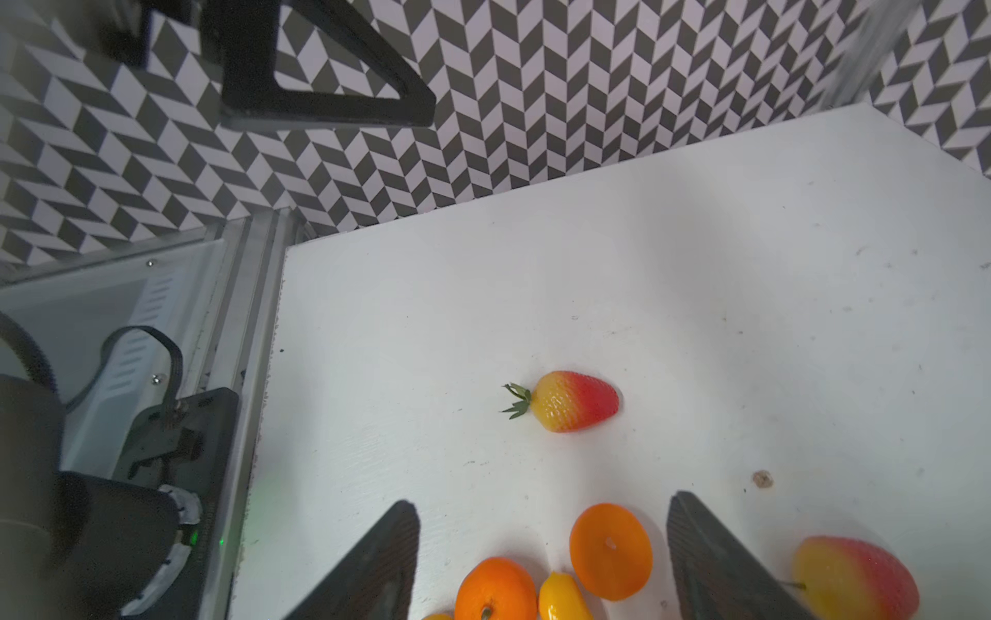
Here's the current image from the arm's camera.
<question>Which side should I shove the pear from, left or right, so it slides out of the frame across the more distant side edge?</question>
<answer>right</answer>
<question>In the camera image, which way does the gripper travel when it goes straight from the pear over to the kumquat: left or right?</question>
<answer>left</answer>
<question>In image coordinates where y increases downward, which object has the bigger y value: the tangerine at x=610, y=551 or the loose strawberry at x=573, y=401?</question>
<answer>the tangerine</answer>
